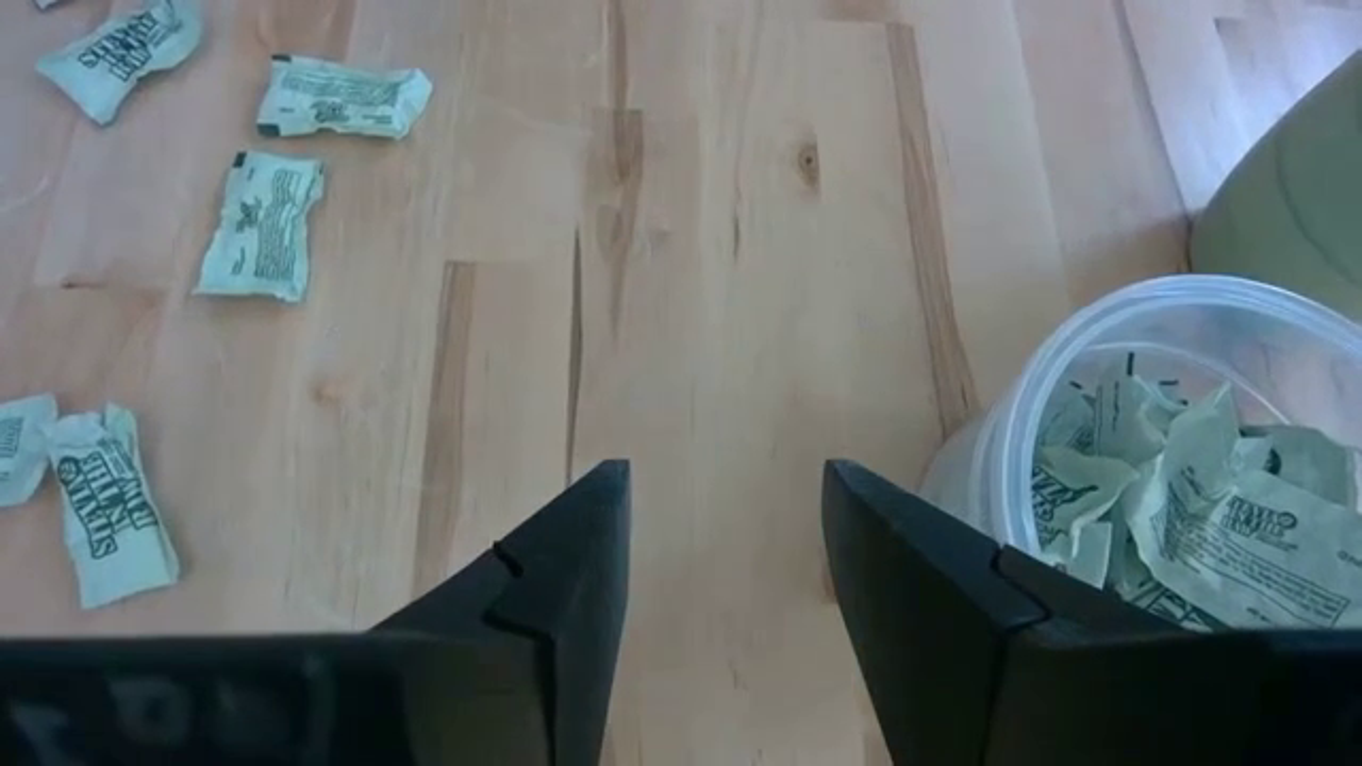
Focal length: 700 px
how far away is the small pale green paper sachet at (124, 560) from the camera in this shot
Roughly 19.4 cm.
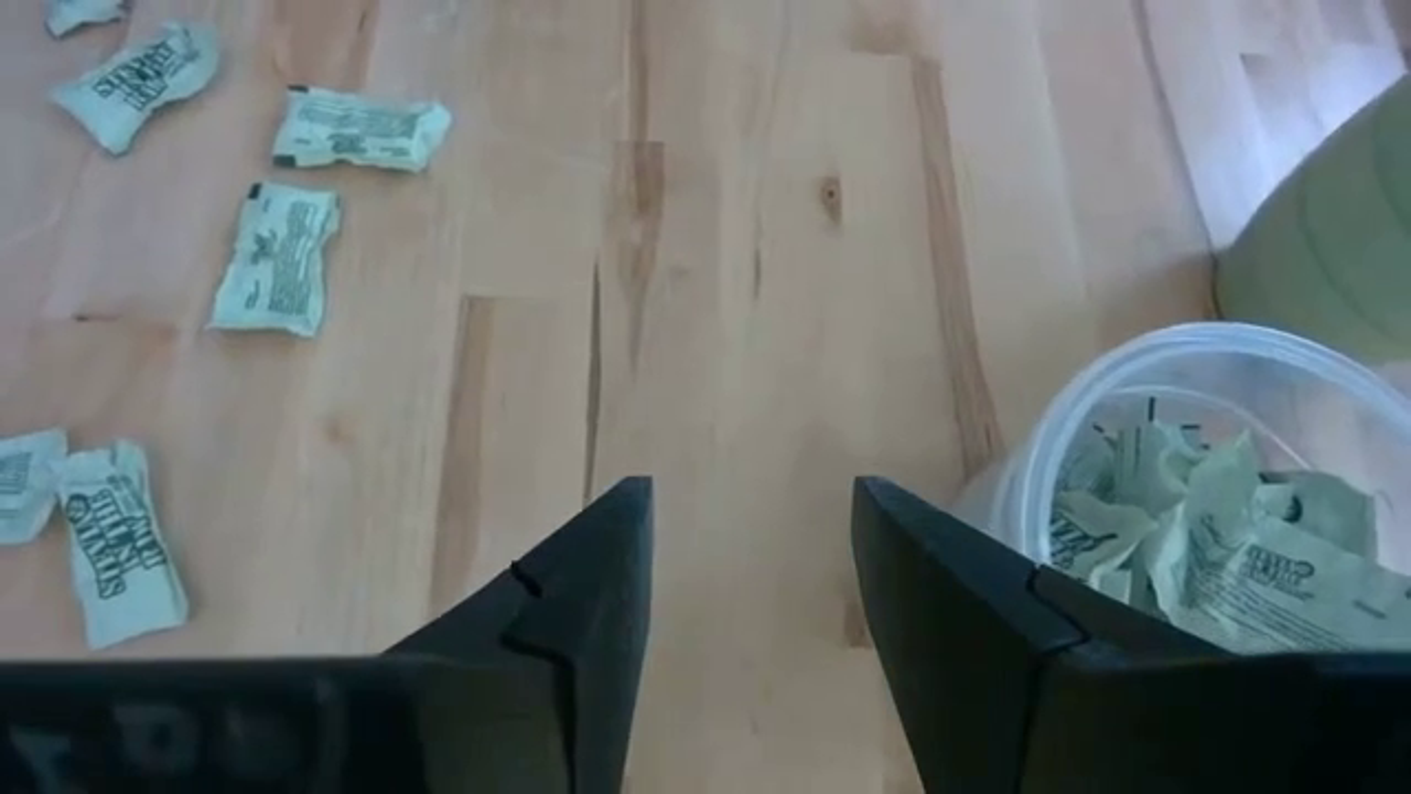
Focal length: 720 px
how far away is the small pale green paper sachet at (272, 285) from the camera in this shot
Roughly 23.1 cm.
